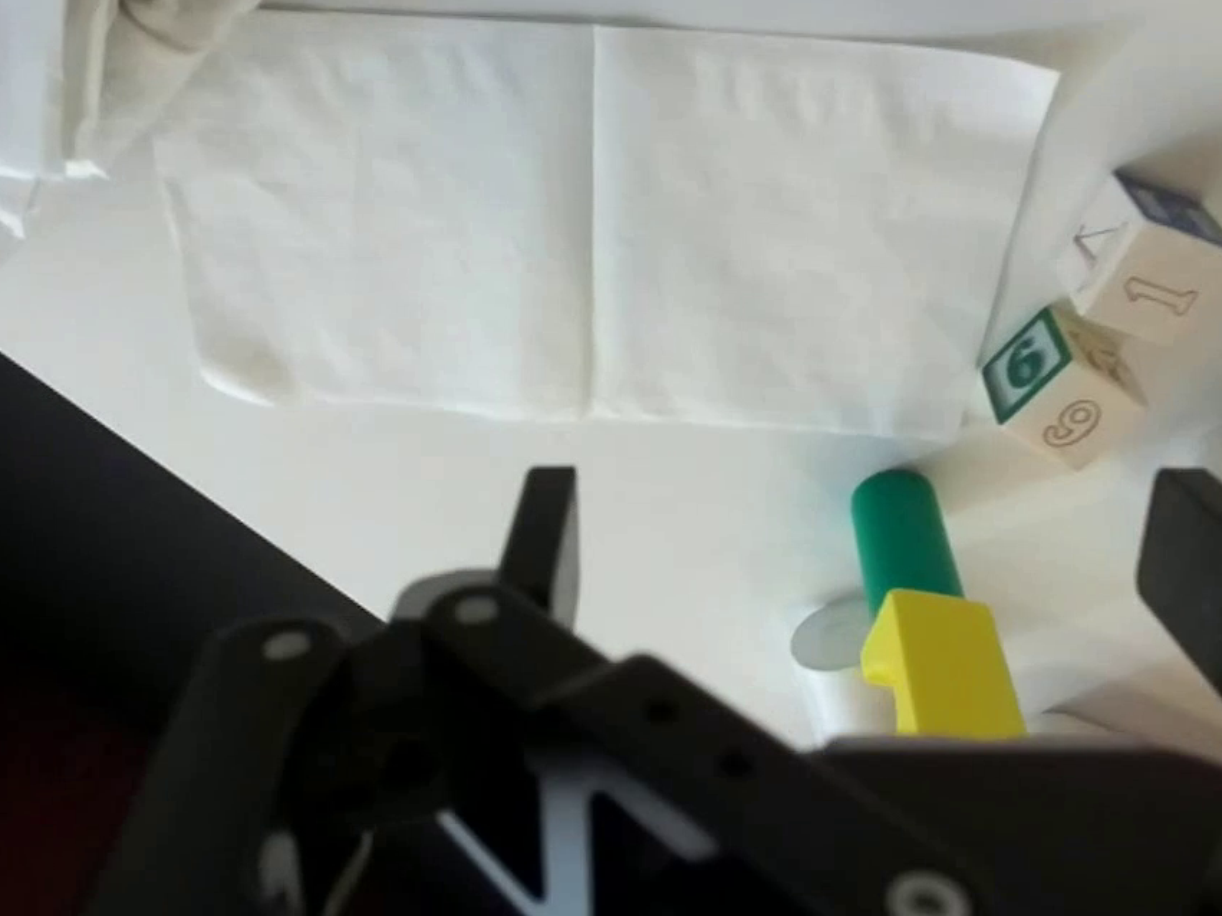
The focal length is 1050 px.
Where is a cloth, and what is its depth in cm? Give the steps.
Position in the image: (379, 221)
Endpoints: (165, 201), (1005, 245)
Size in the image = sqrt((1005 - 165)**2 + (245 - 201)**2) = 841 px
Real size ~ 24.3 cm
Distance = focal length * real size / size in the image = 1050 * 24.3 / 841 = 30.3 cm
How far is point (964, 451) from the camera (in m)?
0.34
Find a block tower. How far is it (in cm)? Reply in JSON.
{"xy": [952, 665], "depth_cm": 28.4}
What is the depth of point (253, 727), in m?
0.10
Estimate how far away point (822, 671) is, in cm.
37.1
